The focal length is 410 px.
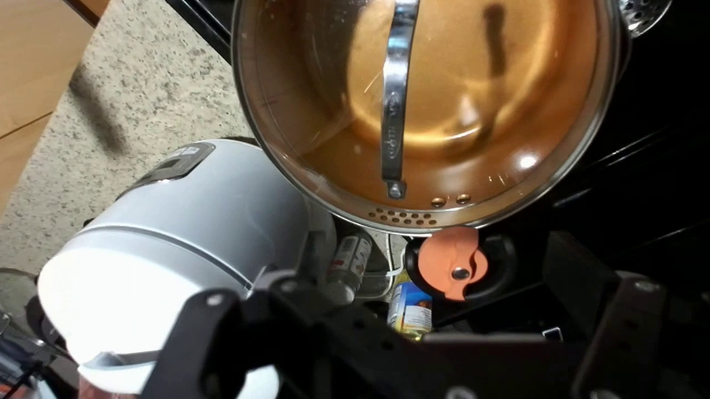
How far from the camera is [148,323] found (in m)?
0.375

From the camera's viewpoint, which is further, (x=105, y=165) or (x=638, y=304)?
(x=105, y=165)

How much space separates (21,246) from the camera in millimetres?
806

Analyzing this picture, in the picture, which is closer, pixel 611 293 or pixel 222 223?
pixel 611 293

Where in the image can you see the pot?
(482, 83)

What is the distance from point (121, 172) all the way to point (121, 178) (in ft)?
0.041

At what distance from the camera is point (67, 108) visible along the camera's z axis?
0.570 m

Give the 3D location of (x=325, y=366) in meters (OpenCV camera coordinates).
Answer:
(-0.008, 0.039, 0.097)

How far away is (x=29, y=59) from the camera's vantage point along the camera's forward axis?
1.139 meters

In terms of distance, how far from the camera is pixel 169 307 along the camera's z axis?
1.164ft

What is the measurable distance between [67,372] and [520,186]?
4.314 feet

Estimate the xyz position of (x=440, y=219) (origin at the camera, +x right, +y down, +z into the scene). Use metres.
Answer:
(0.063, 0.014, 0.311)

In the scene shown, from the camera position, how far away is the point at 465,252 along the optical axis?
28.5cm

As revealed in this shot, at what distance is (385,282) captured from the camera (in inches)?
24.18

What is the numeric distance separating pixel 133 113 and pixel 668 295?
0.600 metres

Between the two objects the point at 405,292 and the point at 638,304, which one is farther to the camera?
the point at 405,292

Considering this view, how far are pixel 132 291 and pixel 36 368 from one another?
1.062 metres

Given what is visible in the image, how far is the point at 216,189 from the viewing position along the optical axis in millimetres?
418
